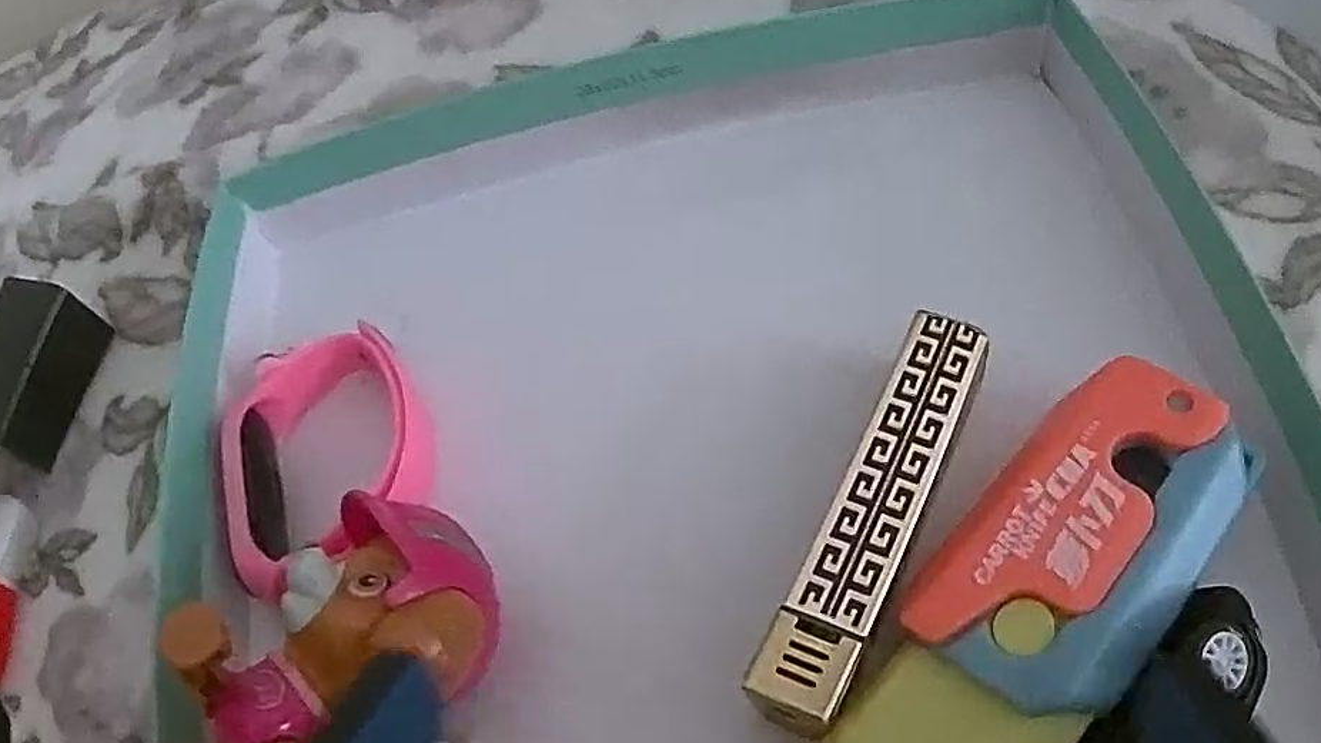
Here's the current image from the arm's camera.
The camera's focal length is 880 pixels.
- If the image were mistakenly rotated a full 360 degrees, which side of centre would the orange-and-blue cutter land on, right or left?
- right
- If the orange-and-blue cutter is struck on the side facing away from the toy dog, which way does it get knocked from the camera's view, left or right?
- left
- Which way should a virtual pan shift the view, right or left, so that the pink watch drifts toward the centre?
- left
